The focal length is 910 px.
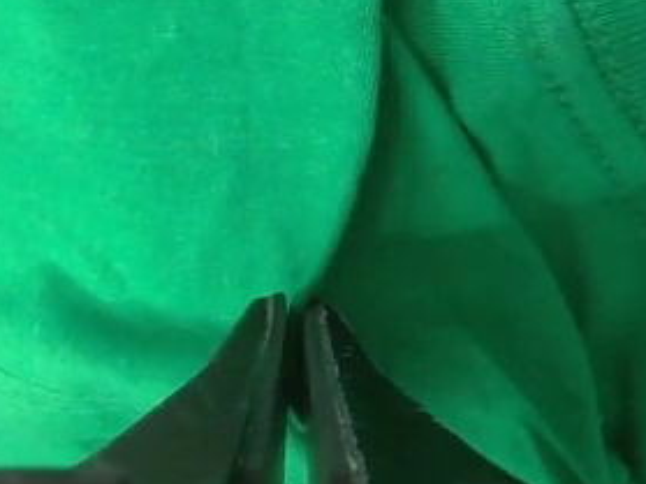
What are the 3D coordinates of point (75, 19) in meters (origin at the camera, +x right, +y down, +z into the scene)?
(-0.039, -0.035, 0.143)

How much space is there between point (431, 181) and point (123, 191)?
57 millimetres

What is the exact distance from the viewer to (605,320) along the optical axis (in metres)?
0.133

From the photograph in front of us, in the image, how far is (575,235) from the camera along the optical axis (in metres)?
0.129

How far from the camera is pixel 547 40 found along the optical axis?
116mm

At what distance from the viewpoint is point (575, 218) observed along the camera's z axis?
0.420 ft

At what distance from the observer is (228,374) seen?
0.348 feet

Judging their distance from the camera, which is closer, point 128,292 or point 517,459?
point 517,459

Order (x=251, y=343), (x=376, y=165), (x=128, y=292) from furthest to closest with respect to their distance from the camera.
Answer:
(x=128, y=292) > (x=376, y=165) > (x=251, y=343)

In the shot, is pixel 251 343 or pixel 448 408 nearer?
pixel 251 343

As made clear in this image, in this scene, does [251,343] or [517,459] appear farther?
[517,459]

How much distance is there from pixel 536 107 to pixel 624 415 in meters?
0.050

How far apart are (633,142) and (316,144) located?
0.150 feet

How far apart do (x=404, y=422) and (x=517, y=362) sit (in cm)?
5.5

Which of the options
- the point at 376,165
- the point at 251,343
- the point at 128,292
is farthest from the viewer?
the point at 128,292

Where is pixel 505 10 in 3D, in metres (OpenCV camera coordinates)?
(0.024, -0.030, 0.117)

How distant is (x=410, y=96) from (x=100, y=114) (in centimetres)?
5.5

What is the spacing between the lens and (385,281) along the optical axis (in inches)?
5.86

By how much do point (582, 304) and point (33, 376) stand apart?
4.72 inches

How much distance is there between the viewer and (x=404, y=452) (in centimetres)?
8.4

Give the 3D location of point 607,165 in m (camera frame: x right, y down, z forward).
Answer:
(0.038, -0.010, 0.121)

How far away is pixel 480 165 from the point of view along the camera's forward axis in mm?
131

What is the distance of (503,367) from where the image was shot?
144 millimetres
